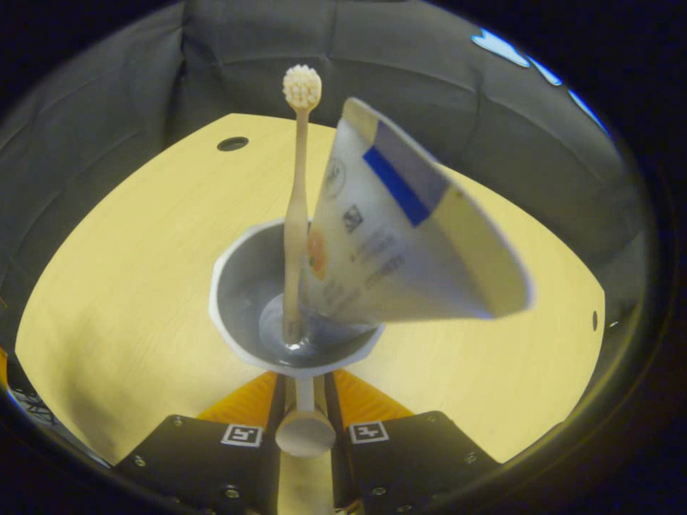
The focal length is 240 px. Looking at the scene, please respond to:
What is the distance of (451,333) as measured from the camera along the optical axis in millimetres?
194

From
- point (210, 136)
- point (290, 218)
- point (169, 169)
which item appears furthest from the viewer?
point (210, 136)

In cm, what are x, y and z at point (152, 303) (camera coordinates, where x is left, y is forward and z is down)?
(17.1, 15.2, 4.8)

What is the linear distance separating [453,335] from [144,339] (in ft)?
0.944

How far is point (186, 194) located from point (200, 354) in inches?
8.46

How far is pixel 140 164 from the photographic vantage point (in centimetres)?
44.3

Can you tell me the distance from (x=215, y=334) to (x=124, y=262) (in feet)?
0.487

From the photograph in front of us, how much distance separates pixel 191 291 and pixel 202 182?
0.171m

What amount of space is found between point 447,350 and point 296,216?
0.189 metres

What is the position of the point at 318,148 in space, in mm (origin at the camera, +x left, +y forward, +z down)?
(31, 317, -191)

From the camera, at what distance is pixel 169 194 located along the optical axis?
22.2 centimetres

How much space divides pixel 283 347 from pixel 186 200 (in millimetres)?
223

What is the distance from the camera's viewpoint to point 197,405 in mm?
116

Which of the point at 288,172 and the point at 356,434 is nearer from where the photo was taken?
the point at 356,434

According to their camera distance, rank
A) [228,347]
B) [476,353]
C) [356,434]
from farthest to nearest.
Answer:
[476,353] → [228,347] → [356,434]

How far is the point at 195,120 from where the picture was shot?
0.406 meters

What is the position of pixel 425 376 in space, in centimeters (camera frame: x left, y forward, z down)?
(-7.7, 16.8, 11.6)

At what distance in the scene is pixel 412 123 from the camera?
1.221ft

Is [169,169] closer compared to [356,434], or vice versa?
[356,434]

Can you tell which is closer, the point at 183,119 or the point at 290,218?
the point at 290,218

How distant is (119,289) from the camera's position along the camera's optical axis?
0.482 ft

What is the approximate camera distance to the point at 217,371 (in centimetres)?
13.8

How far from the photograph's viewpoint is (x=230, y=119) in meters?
0.359
